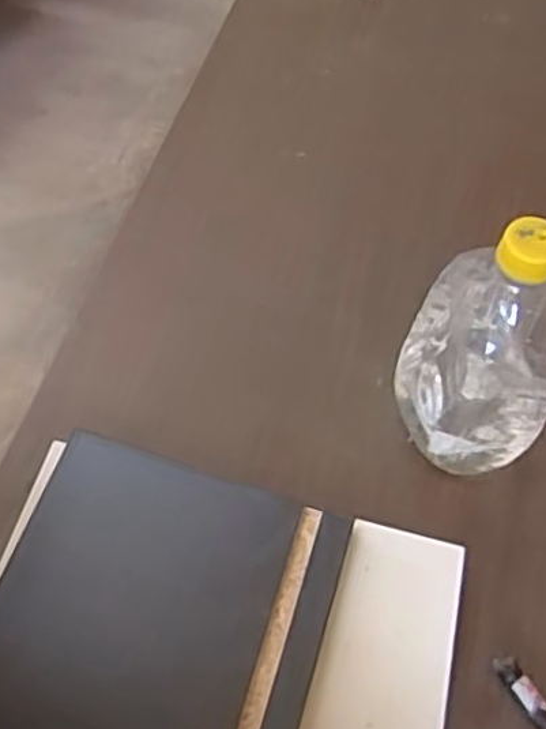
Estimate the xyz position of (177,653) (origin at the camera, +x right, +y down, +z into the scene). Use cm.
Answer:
(-4.9, 14.8, 44.0)

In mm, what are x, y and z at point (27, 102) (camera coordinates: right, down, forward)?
(-465, -496, 1557)

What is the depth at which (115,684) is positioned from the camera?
1.409 feet

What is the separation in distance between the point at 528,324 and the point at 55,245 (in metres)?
1.080

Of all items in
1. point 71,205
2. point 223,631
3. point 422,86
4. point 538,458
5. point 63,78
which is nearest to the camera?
point 223,631

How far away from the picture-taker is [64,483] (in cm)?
47.8

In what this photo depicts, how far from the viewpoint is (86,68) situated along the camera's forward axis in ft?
5.319

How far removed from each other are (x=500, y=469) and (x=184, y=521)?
8.21 inches

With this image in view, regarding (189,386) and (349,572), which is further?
(189,386)

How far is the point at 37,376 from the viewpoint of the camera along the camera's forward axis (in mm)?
1263

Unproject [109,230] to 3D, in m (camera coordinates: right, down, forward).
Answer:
(-0.279, -0.229, 1.416)

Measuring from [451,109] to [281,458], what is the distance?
0.342 metres

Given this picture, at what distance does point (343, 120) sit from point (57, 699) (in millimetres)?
498

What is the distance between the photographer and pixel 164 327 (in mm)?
592

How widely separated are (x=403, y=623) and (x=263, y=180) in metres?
0.358

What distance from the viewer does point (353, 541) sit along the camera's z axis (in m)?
0.486

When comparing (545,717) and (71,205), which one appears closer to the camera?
(545,717)

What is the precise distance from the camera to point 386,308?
0.600 metres

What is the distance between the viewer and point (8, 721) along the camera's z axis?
41.3cm

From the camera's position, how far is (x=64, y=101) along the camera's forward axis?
1.572m

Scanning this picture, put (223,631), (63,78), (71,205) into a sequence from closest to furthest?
(223,631)
(71,205)
(63,78)

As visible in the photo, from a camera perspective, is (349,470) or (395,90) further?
(395,90)

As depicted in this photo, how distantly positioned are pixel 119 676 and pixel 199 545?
0.249 ft
